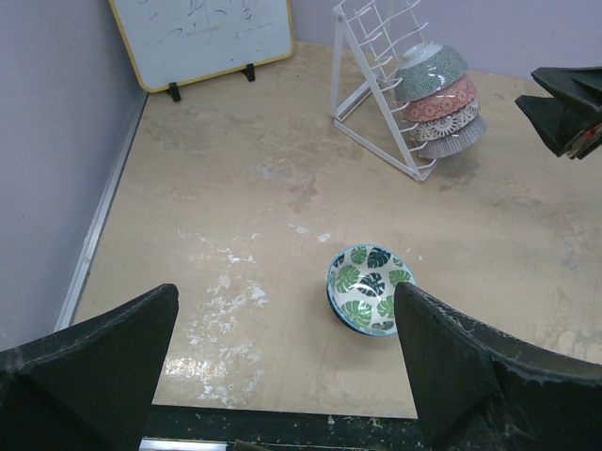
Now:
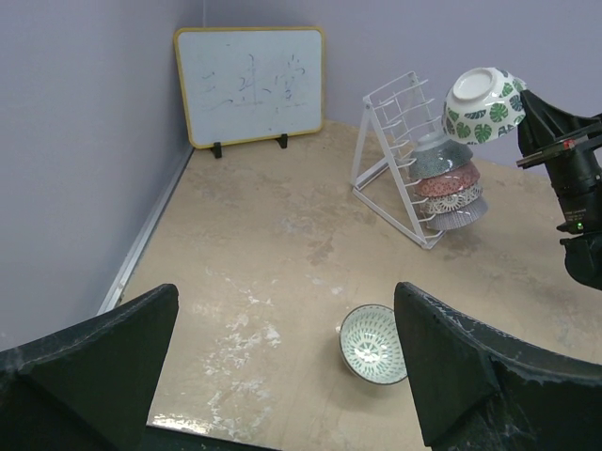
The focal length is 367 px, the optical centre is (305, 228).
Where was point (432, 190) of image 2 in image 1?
[422, 114]
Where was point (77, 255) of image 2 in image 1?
[21, 236]
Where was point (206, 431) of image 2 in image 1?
[198, 402]
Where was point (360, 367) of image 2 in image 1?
[355, 318]
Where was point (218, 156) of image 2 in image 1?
[177, 99]
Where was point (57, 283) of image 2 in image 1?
[2, 271]
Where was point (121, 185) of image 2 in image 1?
[62, 148]
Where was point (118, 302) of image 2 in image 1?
[86, 277]
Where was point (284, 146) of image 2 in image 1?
[252, 78]
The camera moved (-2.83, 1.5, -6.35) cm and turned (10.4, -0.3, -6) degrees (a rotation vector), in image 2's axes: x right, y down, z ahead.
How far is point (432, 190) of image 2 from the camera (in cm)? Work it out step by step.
Match in image 1: (422, 114)
Lens distortion: small
With the camera's turn undone = (422, 114) rotated by (-10.4, 0.3, 6) degrees = (427, 196)
Shift in y = 196 − 190 = 6 px, too small to triangulate
Depth by eye ≈ 65.5 cm
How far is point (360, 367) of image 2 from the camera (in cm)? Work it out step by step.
Match in image 1: (355, 318)
Lens distortion: small
With the camera's turn undone = (355, 318) rotated by (-10.4, 0.3, 6) degrees = (346, 398)
Shift in y = 398 − 367 = 31 px
Pixels from centre = 398 − 228 = 170 px
Depth = (focal length × move down − pixels from centre × move ahead) / shift = (367 × 1.5 − 170 × (-6.35)) / 31 = (550.5 − (-1079.5)) / 31 = 1630 / 31 = 52.6 cm
